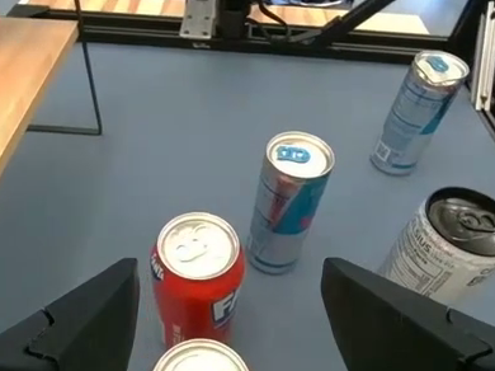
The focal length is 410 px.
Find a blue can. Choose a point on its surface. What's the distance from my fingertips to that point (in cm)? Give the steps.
Where the fingertips would meet: pixel (231, 275), depth ~ 11.0 cm
Blue can: pixel (438, 71), depth ~ 41.1 cm
Forward = object depth - fingertip depth = 41.1 - 11.0 = 30.1 cm
Right of the fingertips ~ 23.8 cm
Down from the fingertips ~ -15.2 cm
Total distance = sqrt(forward**2 + right**2 + down**2) = sqrt(30.1**2 + 23.8**2 + (-15.2)**2) = 41.3 cm
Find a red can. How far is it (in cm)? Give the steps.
Location: (196, 259)
Edge pixels: (153, 282), (243, 273)
Size in pixels = sqrt((243 - 153)**2 + (282 - 273)**2) = 90 px
Physical size ~ 5.9 cm
Depth = focal length * physical size / size in pixels = 410 * 5.9 / 90 = 26.9 cm
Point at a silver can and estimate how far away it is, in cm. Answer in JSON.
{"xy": [458, 239], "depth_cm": 24.0}
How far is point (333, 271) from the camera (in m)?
0.099
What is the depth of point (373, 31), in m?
0.703
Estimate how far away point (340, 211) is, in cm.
45.5
